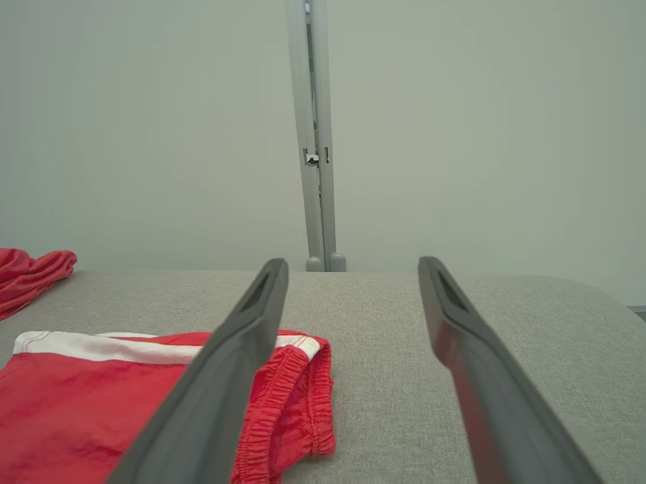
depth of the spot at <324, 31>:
24.3 in
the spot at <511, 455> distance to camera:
2.0 in
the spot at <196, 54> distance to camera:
25.4 in
